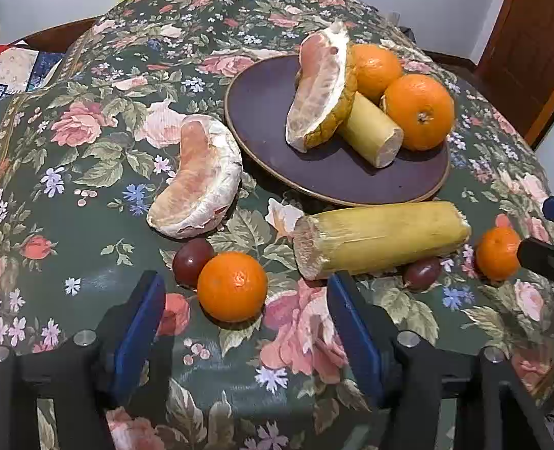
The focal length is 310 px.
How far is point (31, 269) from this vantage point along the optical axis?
13.7 cm

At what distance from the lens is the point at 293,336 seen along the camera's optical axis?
5.82 inches

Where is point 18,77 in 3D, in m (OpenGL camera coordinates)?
(-0.665, 0.368, -0.536)

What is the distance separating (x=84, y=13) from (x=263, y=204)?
150.7 centimetres

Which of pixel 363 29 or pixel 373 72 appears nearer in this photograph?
pixel 373 72

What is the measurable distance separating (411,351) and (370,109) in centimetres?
18.7

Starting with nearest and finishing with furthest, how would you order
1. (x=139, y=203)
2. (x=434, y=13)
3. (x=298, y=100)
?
1. (x=139, y=203)
2. (x=298, y=100)
3. (x=434, y=13)

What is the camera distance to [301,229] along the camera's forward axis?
6.55 inches

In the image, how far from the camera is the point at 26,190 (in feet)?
0.552

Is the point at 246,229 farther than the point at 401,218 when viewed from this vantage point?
Yes

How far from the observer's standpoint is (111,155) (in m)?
0.192

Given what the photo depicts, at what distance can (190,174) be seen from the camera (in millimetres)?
186

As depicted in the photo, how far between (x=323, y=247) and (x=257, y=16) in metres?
0.437

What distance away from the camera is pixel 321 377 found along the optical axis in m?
0.137

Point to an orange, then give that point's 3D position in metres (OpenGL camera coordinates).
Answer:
[231, 286], at (-0.019, -0.027, -0.134)

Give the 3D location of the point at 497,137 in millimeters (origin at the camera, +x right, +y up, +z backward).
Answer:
(283, 101, -315)

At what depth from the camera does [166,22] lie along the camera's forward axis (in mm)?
406

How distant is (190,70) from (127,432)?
29.7 centimetres
